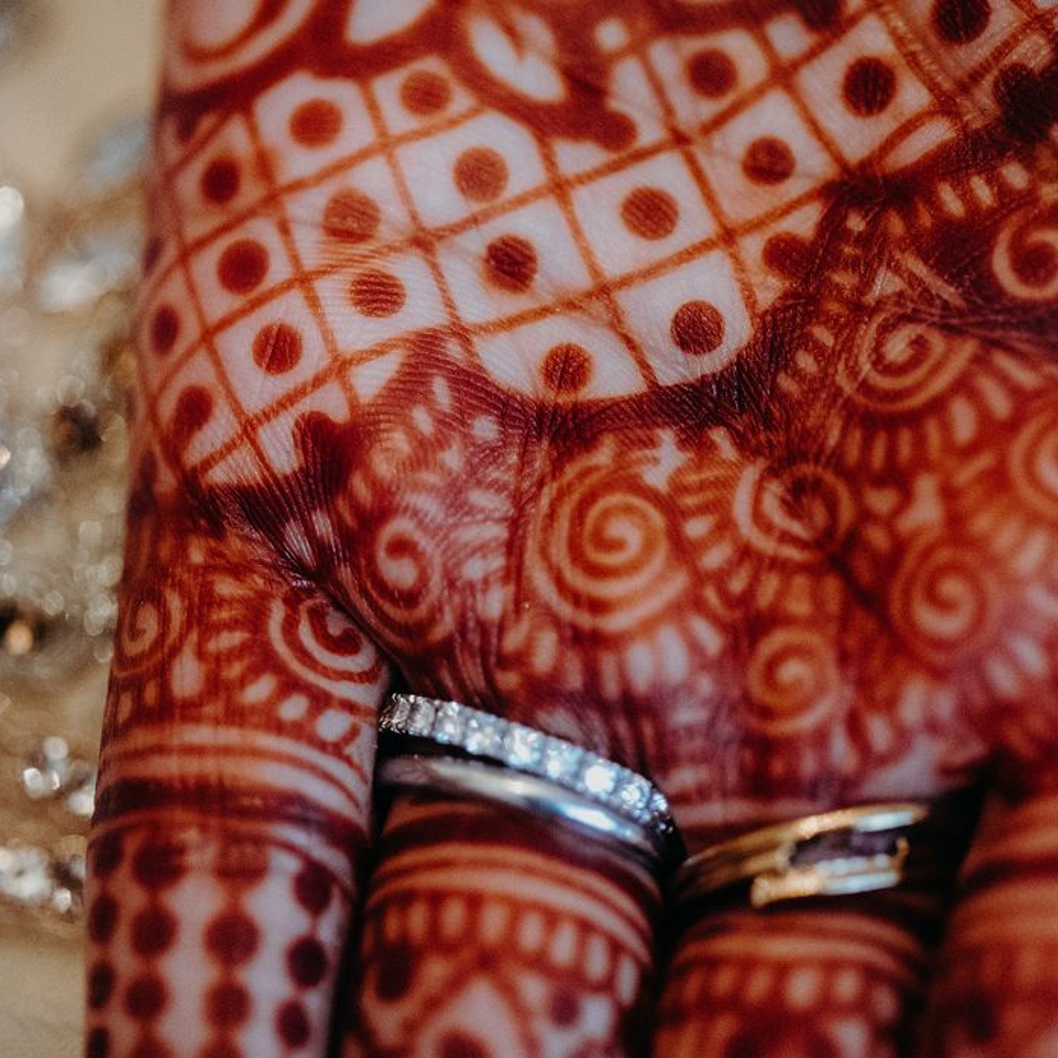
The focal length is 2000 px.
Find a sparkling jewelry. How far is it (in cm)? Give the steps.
Position in the image: (524, 773)
Edges: (378, 718), (676, 828)
Apparent size = sqrt((676 - 378)**2 + (828 - 718)**2) = 318 px
Real size ~ 1.9 cm
Depth = focal length * real size / apparent size = 2000 * 1.9 / 318 = 11.9 cm
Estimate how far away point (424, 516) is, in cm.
12.1
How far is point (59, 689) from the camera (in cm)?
15.6
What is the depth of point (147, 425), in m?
0.13
